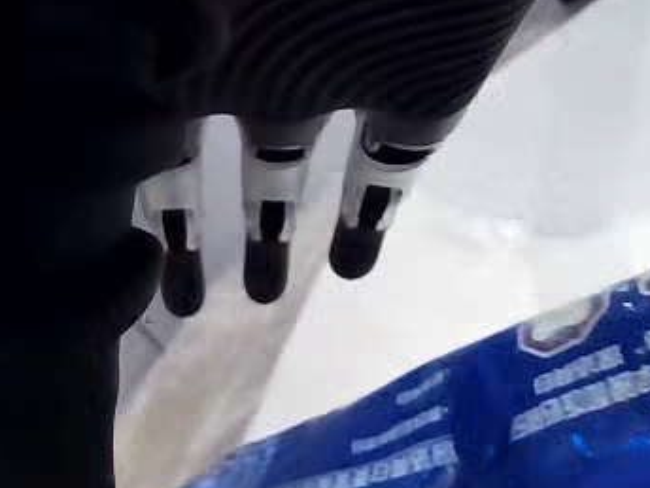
The distance between the lens and the point at (x=312, y=139) is eleven centimetres.
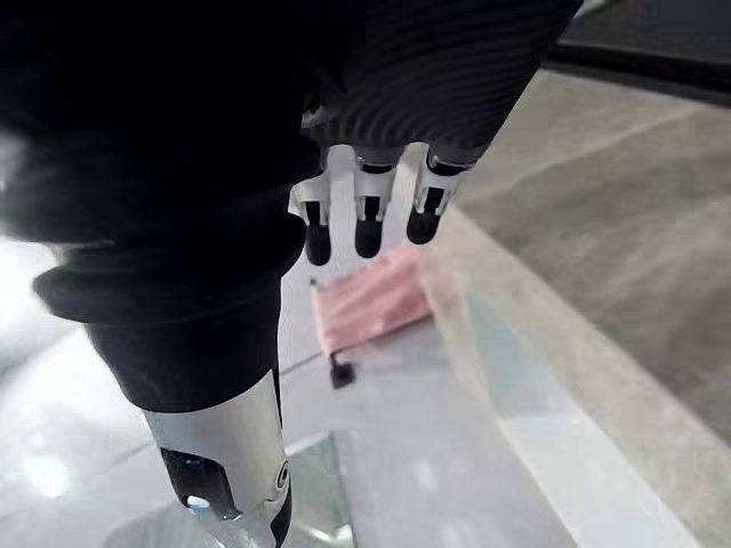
The distance between the lens and the point at (x=715, y=347) is fourteen centimetres.
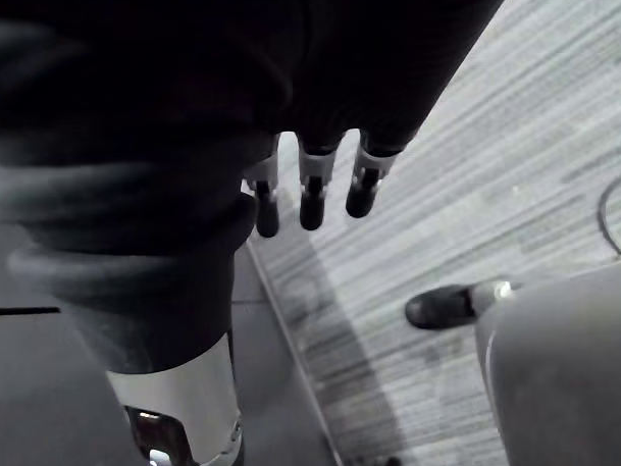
The distance between the lens and the point at (x=337, y=363) is sixty-two centimetres.
